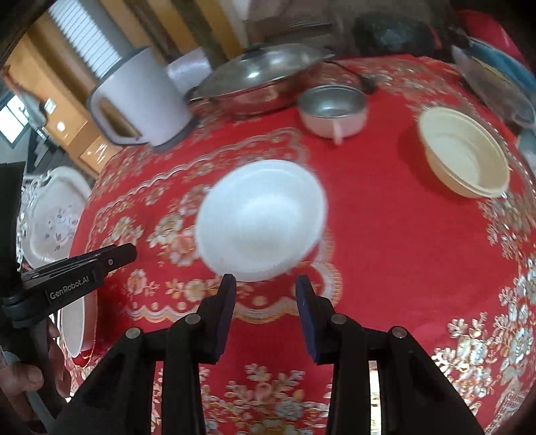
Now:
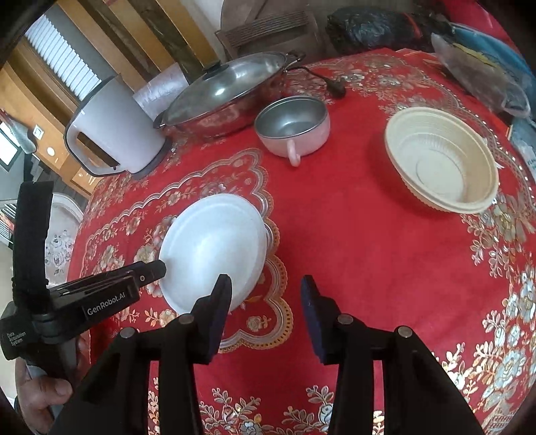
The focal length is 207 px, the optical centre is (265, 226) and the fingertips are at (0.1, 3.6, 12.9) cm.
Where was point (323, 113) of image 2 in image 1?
[363, 102]
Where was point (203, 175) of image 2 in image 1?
[238, 148]
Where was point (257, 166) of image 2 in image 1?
[298, 143]
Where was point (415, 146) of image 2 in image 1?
[440, 142]
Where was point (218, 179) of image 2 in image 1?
[255, 152]
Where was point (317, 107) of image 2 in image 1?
[357, 97]
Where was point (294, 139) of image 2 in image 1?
[339, 120]
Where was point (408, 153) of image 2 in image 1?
[435, 147]
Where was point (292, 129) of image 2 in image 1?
[335, 113]
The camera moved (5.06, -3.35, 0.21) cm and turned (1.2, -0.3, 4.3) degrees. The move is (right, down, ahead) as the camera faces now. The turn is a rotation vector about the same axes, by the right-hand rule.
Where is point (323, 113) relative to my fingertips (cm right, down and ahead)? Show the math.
Same point in image 1: (363, 102)
Lens distortion: too large to triangulate
Depth by eye ≈ 23.7 cm
Right of the camera ≈ 7.6 cm
Down from the camera ≈ -15.0 cm
Offset = (right, down, depth) - fingertips = (7.6, -15.0, 23.7) - (0.1, 3.6, 12.9) = (7.5, -18.6, 10.8) cm
Would closing now pinch that exact spot? no
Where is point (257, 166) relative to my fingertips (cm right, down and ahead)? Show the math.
Same point in image 1: (298, 143)
Lens distortion: small
With the camera's turn undone = (298, 143) rotated by (-1.2, 0.3, -4.3) degrees = (293, 146)
Disparity in x = 293 - 257 = 36 px
Pixels from centre = 293 - 265 = 28 px
Depth = (focal length * move right - pixels from centre * move ahead) / disparity = (207 * 5.06 - 28 * 0.21) / 36 = (1047.42 - 5.88) / 36 = 1041.54 / 36 = 28.9 cm
Right of the camera ≈ -1.2 cm
Down from the camera ≈ -8.6 cm
Offset = (right, down, depth) - fingertips = (-1.2, -8.6, 28.9) - (0.1, 3.6, 12.9) = (-1.3, -12.2, 16.0) cm
Would closing now pinch that exact spot? no
